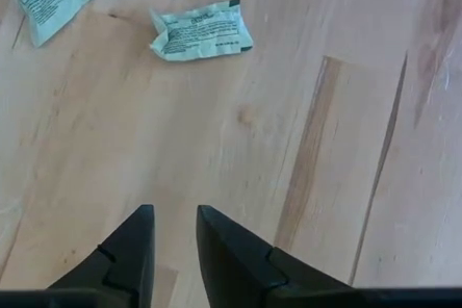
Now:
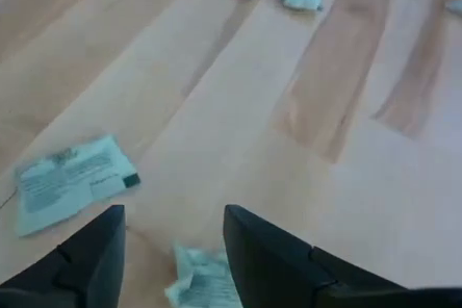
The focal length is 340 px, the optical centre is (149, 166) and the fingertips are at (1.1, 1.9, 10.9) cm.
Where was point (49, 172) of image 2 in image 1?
out of view
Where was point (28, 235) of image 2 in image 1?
[42, 45]
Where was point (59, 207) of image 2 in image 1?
[58, 16]
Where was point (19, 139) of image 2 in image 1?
out of view
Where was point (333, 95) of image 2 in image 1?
out of view
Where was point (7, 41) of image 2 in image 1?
out of view
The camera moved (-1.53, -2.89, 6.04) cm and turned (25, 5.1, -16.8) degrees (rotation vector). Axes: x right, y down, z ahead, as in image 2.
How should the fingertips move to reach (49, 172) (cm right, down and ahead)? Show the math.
Same point in image 1: out of view, so can't triangulate
Depth by eye ≈ 14.5 cm
Right of the camera = (x - centre x) × depth / focal length = (49 - 149) × 14.5 / 340 = -4.3 cm
Down from the camera = (y - centre y) × depth / focal length = (172 - 166) × 14.5 / 340 = 0.3 cm
From the fingertips = (right, down, depth) - fingertips = (-4.3, 0.3, 14.5) - (1.1, 1.9, 10.9) = (-5.4, -1.6, 3.6) cm
Between the fingers? no
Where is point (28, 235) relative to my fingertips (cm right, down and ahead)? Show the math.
Same point in image 1: (42, 45)
Lens distortion: small
Without the rotation = (42, 45) rotated by (-25, -5.1, 16.8) degrees = (34, 166)
Disparity in y = 166 - 235 = -69 px
Pixels from centre = 166 - 166 = 0 px
Depth = (focal length × move down - pixels from centre × move ahead) / disparity = (340 × (-2.89) - 0 × 6.04) / (-69) = (-982.6 - 0) / (-69) = -982.6 / (-69) = 14.2 cm
Right of the camera = (x - centre x) × depth / focal length = (28 - 149) × 14.2 / 340 = -5.1 cm
Down from the camera = (y - centre y) × depth / focal length = (235 - 166) × 14.2 / 340 = 2.9 cm
From the fingertips = (right, down, depth) - fingertips = (-5.1, 2.9, 14.2) - (1.1, 1.9, 10.9) = (-6.2, 1.0, 3.3) cm
Between the fingers? no
